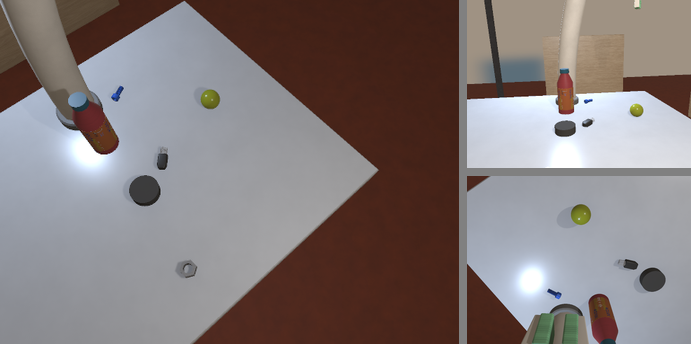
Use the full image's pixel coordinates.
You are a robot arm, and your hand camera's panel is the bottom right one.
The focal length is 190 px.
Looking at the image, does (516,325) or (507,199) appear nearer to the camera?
(507,199)

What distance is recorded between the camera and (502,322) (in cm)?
145.0

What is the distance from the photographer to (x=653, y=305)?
487 mm

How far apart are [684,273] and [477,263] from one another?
48.2 centimetres

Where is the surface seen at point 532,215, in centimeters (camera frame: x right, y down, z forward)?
(-9.6, -9.1, 39.2)

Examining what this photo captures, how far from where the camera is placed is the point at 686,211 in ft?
1.304

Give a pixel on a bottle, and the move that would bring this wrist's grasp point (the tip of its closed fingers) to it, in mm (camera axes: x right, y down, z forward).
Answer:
(602, 320), offset (58, 85, 276)

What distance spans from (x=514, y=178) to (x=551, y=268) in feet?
0.658

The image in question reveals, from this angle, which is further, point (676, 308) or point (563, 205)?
point (676, 308)

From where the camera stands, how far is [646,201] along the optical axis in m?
0.388

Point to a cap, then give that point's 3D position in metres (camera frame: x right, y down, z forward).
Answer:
[652, 279], at (0.169, 0.045, 0.436)

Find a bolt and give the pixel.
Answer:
(555,293)

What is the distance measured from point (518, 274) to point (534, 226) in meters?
0.122

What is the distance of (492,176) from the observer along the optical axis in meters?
0.362

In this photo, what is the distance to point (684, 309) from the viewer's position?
0.494m

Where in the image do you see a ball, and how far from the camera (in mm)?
[580,214], 355 mm

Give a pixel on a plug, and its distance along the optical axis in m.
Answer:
(628, 264), 0.424 m

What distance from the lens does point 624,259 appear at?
436 millimetres

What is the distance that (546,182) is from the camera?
0.369 metres

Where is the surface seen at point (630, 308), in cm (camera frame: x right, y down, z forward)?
(13.3, 12.4, 48.8)

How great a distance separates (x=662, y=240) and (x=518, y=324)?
1.340 m

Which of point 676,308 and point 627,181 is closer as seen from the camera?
point 627,181
